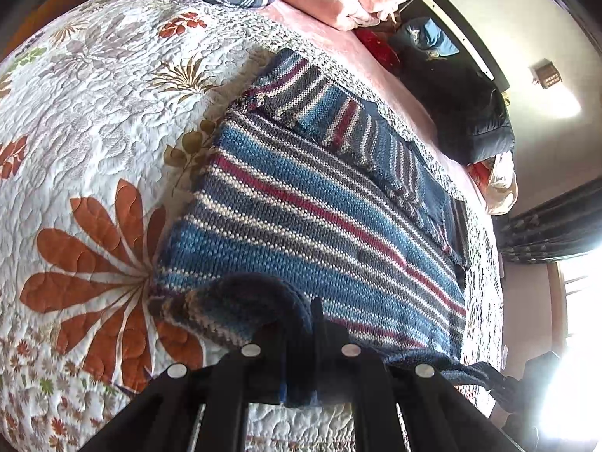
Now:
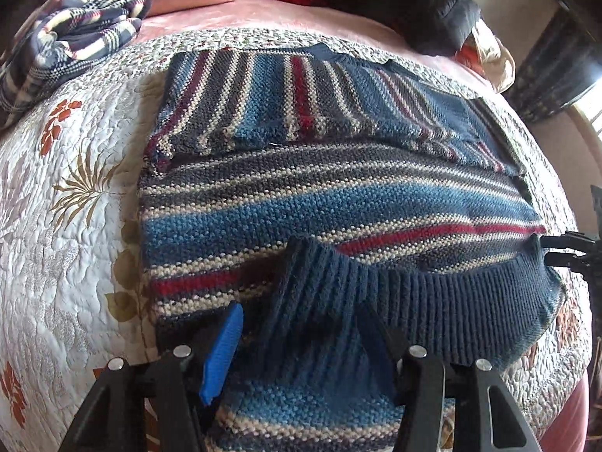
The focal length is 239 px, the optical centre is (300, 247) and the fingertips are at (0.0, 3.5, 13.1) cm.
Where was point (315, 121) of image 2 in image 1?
[343, 143]
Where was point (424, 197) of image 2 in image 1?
[380, 222]
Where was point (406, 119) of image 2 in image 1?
[396, 176]
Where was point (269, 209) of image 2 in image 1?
[294, 167]
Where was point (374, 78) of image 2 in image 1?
[392, 144]
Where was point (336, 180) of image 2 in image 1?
[335, 179]
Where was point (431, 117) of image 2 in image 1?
[414, 187]
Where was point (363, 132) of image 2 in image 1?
[365, 166]
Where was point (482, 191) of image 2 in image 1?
[424, 252]
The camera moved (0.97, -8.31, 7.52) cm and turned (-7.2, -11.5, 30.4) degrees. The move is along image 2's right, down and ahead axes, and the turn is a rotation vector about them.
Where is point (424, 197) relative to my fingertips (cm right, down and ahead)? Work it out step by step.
In image 1: (380, 222)
Lens distortion: large, but it has little effect on this depth
Without the rotation = (380, 222) rotated by (7.2, 11.5, -30.4) degrees = (403, 133)
Disparity in y = 133 − 197 = -64 px
Pixels from centre = 133 − 247 = -114 px
Depth = (focal length × move down − pixels from centre × move ahead) / disparity = (239 × (-8.31) − (-114) × 7.52) / (-64) = (-1986.09 − (-857.28)) / (-64) = -1128.81 / (-64) = 17.6 cm
Right of the camera ≈ 10.3 cm
Down from the camera ≈ -4.2 cm
Offset = (right, down, depth) − fingertips = (10.3, -4.2, 17.6) − (0.0, 3.5, 13.1) = (10.3, -7.7, 4.5) cm
Between the fingers? no
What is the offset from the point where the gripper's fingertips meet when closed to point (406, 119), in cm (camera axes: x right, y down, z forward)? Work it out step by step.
In image 1: (396, 176)
Lens distortion: too large to triangulate
Estimated depth ≈ 19.8 cm
Right of the camera ≈ 10.7 cm
Down from the camera ≈ -12.9 cm
Offset = (right, down, depth) − fingertips = (10.7, -12.9, 19.8) − (0.0, 3.5, 13.1) = (10.7, -16.4, 6.7) cm
Between the fingers? no
